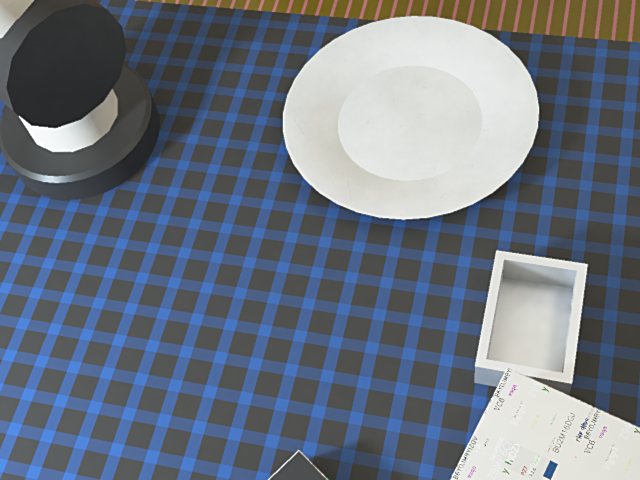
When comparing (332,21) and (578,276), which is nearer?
(578,276)

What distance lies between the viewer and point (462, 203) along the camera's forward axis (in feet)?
2.503

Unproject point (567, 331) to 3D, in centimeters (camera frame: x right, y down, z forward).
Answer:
(18.6, 6.9, 70.9)

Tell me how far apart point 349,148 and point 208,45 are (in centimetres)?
19.4

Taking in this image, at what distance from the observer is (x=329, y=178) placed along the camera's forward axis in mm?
797

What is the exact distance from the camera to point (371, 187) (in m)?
0.792

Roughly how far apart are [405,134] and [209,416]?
0.971ft

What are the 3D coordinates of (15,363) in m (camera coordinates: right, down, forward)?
(-0.246, 0.100, 0.761)

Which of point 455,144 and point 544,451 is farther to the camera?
point 455,144

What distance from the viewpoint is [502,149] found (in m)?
0.791

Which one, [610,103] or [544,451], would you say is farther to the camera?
[610,103]

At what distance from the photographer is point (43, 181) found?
813mm

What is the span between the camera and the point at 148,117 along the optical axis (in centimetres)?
83.3

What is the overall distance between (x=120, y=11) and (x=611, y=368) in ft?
1.927

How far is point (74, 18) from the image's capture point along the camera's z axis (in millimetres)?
702

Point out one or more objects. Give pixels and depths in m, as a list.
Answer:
- plate (410, 117): 0.831 m

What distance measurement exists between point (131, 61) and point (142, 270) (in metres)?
0.236

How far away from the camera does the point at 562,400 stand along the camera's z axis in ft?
2.039
